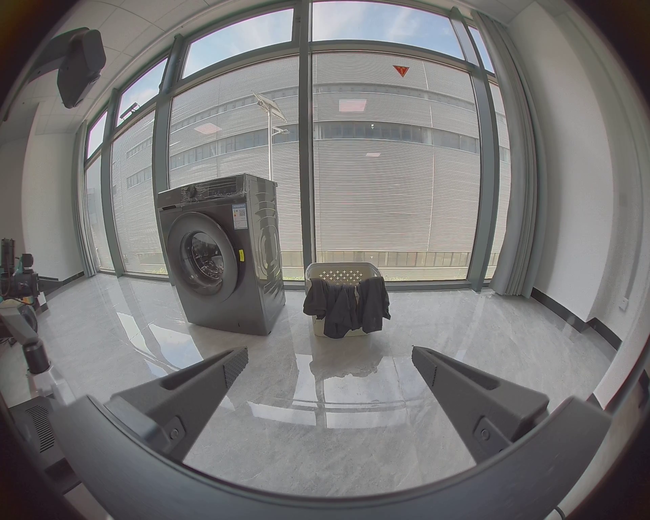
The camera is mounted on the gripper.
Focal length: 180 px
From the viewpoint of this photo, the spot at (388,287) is 136.9 cm away.
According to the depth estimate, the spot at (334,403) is 54.3 cm from the camera.
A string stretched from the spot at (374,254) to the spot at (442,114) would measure 126.8 cm.
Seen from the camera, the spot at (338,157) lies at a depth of 114.7 cm.
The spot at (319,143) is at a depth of 111.9 cm.
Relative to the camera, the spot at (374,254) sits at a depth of 135.6 cm.
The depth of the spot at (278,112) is 103.5 cm.
